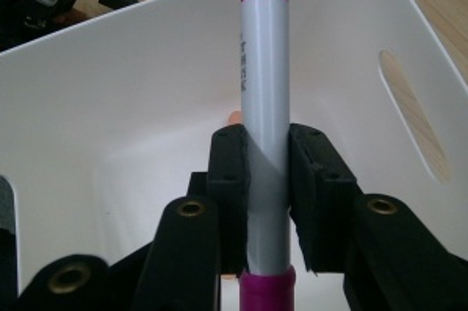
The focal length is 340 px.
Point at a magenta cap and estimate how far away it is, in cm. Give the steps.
Location: (266, 289)
Edges: (240, 290), (293, 290)
Size in pixels = 293 − 240 = 53 px
Real size ≈ 1.5 cm
Depth = focal length × real size ÷ size in pixels = 340 × 1.5 ÷ 53 = 9.6 cm
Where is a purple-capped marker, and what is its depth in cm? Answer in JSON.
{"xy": [263, 46], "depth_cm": 9.2}
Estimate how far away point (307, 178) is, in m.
0.079
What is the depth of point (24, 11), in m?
0.279
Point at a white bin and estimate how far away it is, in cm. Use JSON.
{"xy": [85, 116], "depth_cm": 25.7}
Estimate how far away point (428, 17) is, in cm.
32.4
